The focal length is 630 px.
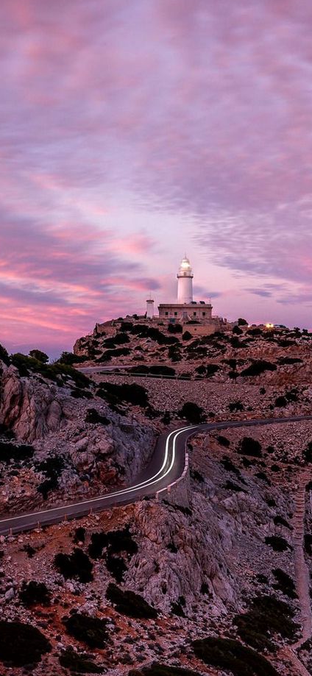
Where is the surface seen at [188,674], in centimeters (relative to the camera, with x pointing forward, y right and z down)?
(2642, 136, 1432)

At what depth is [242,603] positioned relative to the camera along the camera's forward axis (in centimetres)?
3980

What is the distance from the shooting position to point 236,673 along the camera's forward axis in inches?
1143

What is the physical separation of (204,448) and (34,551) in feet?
109

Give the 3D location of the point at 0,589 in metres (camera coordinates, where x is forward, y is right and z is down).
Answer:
(29.47, -7.33, 11.89)

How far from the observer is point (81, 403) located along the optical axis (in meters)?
56.4

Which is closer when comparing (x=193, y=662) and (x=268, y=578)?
(x=193, y=662)

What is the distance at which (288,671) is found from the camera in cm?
3244

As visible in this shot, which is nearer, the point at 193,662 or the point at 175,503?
the point at 193,662

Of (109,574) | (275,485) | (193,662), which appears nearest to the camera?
(193,662)

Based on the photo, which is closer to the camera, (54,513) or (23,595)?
(23,595)

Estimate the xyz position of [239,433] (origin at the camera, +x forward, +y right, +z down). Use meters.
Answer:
(73.06, 9.70, 11.21)

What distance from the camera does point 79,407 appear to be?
54999 millimetres

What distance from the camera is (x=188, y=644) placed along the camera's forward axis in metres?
30.3

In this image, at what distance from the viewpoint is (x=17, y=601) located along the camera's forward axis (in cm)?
2901

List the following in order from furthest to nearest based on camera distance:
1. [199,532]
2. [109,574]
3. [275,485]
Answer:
[275,485]
[199,532]
[109,574]

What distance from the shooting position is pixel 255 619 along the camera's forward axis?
123 ft

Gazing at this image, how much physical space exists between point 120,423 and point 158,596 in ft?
77.2

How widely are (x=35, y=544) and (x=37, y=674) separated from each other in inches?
416

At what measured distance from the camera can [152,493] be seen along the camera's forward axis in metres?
44.2

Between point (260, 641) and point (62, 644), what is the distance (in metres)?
13.0

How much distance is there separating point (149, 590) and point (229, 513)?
59.8ft

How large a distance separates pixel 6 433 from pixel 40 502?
927 cm
